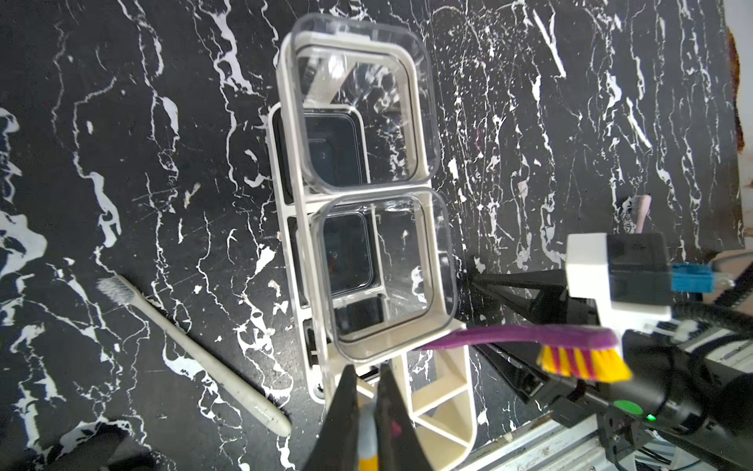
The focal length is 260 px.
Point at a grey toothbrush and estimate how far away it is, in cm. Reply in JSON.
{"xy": [195, 354], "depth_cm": 20.7}
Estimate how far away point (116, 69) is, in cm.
19.6
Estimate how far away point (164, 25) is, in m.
0.20
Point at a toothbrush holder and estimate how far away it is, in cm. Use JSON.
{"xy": [455, 407], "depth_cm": 15.3}
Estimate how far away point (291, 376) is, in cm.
23.4
